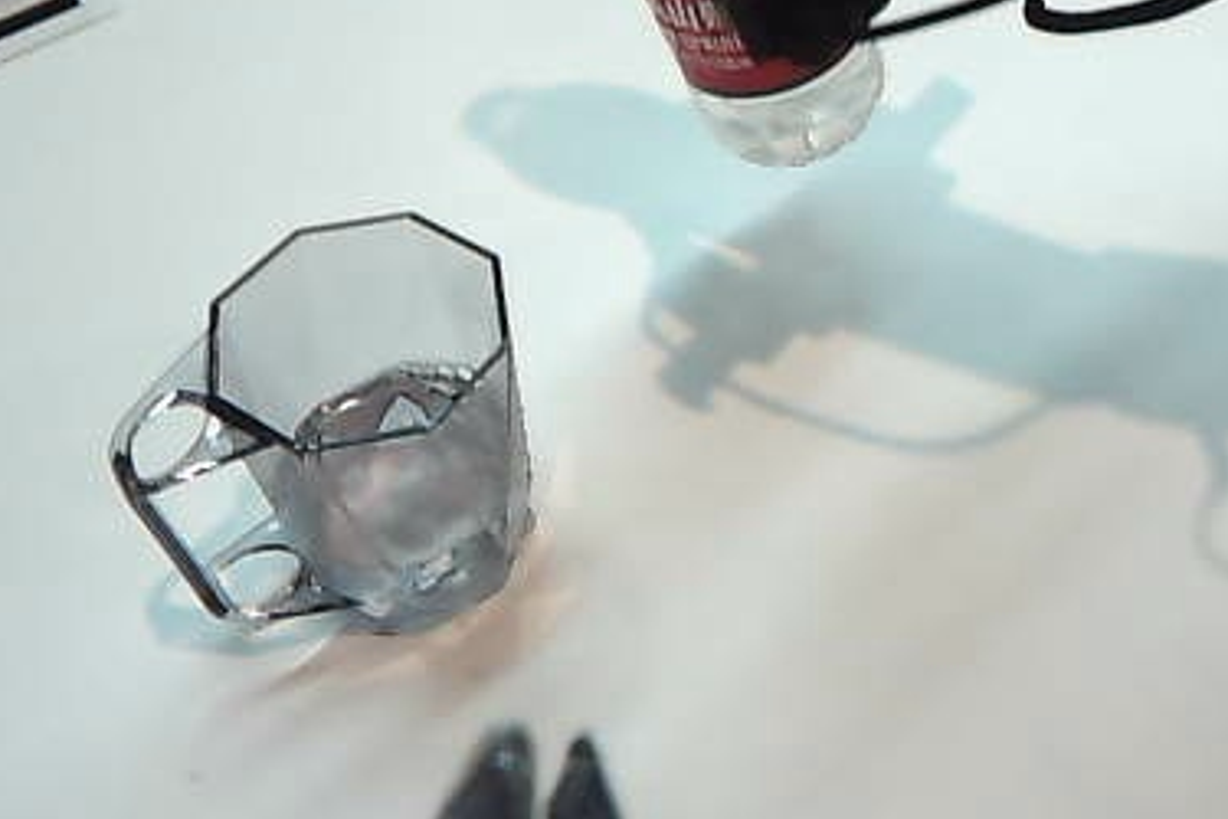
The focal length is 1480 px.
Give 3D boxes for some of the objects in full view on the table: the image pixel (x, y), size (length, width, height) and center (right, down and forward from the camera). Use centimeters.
clear glass mug: [355, 391]; [14.7, 8.6, 10.2]; [-9.5, 0.9, 43.7] cm

